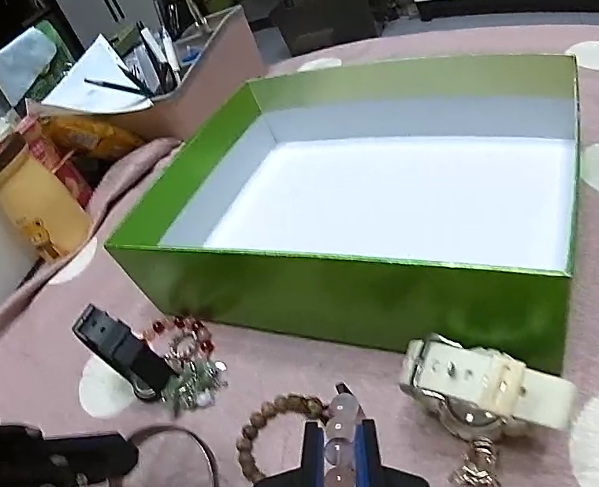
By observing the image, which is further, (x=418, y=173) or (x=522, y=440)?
(x=418, y=173)

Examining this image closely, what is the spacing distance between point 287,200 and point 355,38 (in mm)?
1583

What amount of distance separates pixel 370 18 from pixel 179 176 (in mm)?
1581

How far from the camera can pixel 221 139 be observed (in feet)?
1.30

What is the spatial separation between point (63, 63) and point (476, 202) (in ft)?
2.21

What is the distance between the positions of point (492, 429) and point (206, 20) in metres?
0.55

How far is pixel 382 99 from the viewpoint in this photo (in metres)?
0.37

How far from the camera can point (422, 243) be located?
0.980ft

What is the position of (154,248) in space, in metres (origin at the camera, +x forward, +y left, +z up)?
(0.276, 0.085, -0.001)

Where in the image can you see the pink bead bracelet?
(342, 471)

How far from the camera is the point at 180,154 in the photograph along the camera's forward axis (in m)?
0.36

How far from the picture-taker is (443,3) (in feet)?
5.54

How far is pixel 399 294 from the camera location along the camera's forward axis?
0.21 meters

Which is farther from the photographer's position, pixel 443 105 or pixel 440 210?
pixel 443 105

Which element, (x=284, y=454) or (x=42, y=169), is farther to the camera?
(x=42, y=169)

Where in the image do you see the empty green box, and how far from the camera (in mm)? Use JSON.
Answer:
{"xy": [373, 282], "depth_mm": 211}

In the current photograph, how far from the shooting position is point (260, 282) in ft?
0.83

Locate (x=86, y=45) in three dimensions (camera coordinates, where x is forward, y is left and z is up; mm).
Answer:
(2861, 1440, 1368)

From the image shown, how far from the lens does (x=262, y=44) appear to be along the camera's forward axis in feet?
7.38
